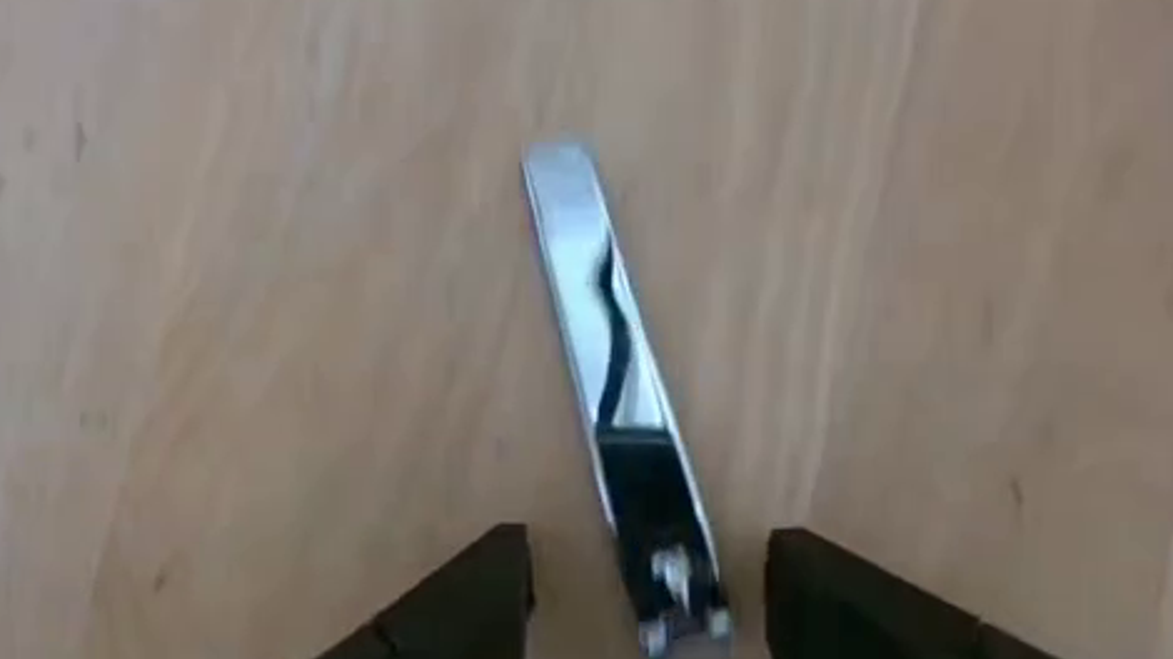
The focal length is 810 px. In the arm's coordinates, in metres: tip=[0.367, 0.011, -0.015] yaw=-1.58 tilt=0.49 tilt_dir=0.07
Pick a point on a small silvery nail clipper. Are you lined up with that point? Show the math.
Small silvery nail clipper: pixel (617, 390)
Spot straight below the gripper: (640, 551)
Gap right in the image ~ -0.003 m
Gap up in the image ~ 0.020 m
Image right, in the arm's axes = (cos(yaw), sin(yaw)) = (cos(-1.58), sin(-1.58)) = (-0.009, -1.000)
Image up, in the arm's axes = (-sin(yaw), cos(yaw)) = (1.000, -0.009)
Move = gap right * image right + gap up * image up = -0.003 * (-0.009, -1.000) + 0.020 * (1.000, -0.009) = (0.020, 0.003) m
Target = tip + move = (0.367, 0.011) + (0.020, 0.003) = (0.387, 0.014) m
Length of the move = sqrt(0.020**2 + 0.003**2) = 0.02022 m
Lined up (within 0.02 m)? 0.02022 >= 0.02, so no
